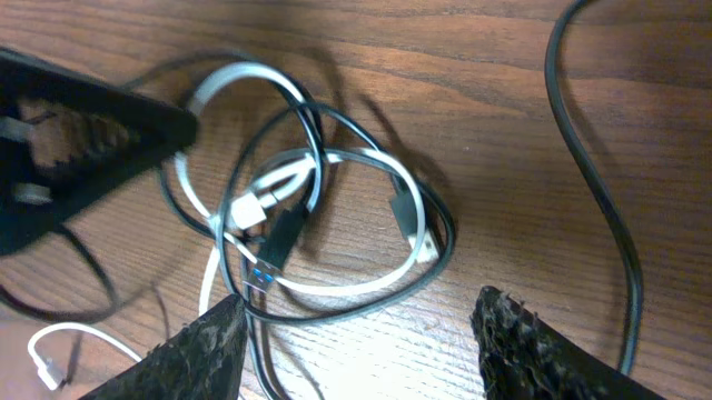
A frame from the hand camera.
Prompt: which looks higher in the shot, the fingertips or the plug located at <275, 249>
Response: the plug located at <275, 249>

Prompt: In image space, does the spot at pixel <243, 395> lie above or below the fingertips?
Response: below

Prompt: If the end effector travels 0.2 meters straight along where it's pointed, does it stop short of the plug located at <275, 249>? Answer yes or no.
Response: no

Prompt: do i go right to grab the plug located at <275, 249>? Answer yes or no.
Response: no

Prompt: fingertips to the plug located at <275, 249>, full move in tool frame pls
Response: 0.038 meters to the left; 0.025 meters down; 0.079 meters forward

